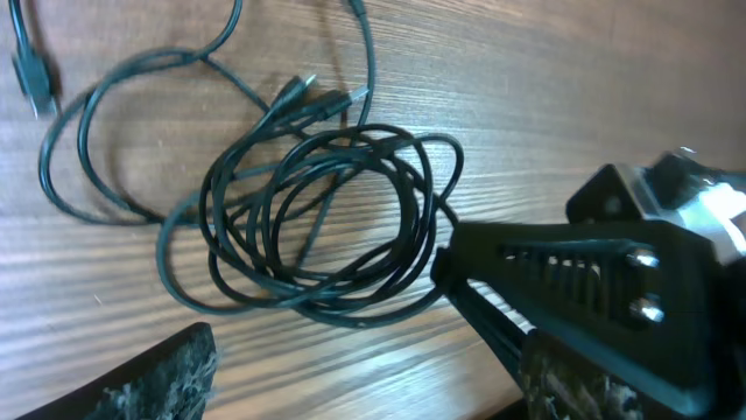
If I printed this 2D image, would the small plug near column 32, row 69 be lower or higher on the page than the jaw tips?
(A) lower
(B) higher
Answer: B
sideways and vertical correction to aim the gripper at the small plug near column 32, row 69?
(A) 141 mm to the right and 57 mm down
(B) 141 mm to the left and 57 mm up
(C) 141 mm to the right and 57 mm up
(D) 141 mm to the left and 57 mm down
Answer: B
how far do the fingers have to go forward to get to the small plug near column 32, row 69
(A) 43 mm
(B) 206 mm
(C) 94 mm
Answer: C
